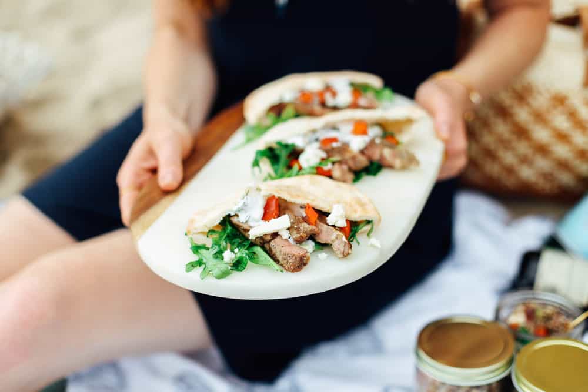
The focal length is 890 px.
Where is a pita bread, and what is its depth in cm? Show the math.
Location: (295, 194)
Edges: (193, 215), (367, 197)
Apparent size = sqrt((367 - 193)**2 + (215 - 197)**2) = 175 px
True size ~ 14.2 cm
Distance = focal length * true size / apparent size = 890 * 14.2 / 175 = 72.2 cm
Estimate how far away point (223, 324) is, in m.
0.857
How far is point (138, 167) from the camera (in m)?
0.843
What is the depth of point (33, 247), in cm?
90.9
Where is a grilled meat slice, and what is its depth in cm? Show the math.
Location: (278, 248)
Edges: (230, 220), (306, 264)
Apparent size = sqrt((306 - 230)**2 + (264 - 220)**2) = 88 px
True size ~ 6.7 cm
Distance = focal length * true size / apparent size = 890 * 6.7 / 88 = 67.8 cm
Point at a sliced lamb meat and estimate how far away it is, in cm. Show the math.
Location: (390, 155)
Edges: (363, 148), (418, 163)
Apparent size = sqrt((418 - 363)**2 + (163 - 148)**2) = 57 px
True size ~ 5.0 cm
Distance = focal length * true size / apparent size = 890 * 5.0 / 57 = 78.1 cm
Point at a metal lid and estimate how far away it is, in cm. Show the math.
Location: (465, 350)
Edges: (417, 349), (513, 350)
Apparent size = sqrt((513 - 417)**2 + (350 - 349)**2) = 96 px
True size ~ 8.1 cm
Distance = focal length * true size / apparent size = 890 * 8.1 / 96 = 75.1 cm
